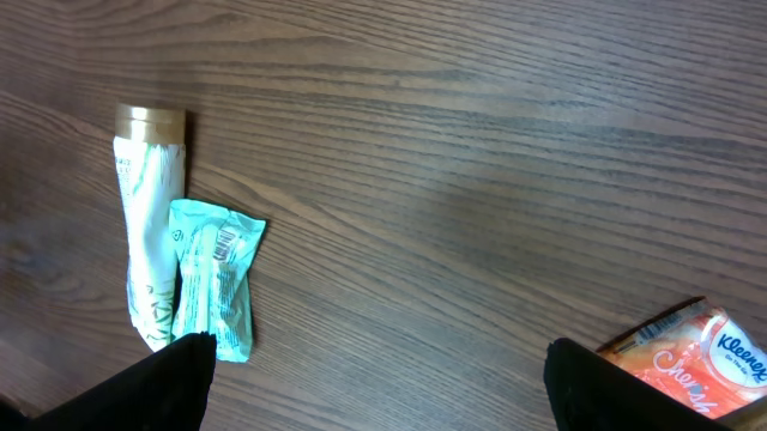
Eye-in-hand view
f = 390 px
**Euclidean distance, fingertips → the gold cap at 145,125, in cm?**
approx. 27.4 cm

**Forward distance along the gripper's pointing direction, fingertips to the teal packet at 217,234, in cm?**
approx. 19.5 cm

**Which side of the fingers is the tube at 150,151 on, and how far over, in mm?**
left 172 mm

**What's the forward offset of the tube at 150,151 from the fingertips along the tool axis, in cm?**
approx. 20.7 cm

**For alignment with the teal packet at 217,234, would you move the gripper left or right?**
left

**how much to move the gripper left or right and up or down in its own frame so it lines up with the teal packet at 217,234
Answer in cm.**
left 12.8 cm / down 6.8 cm

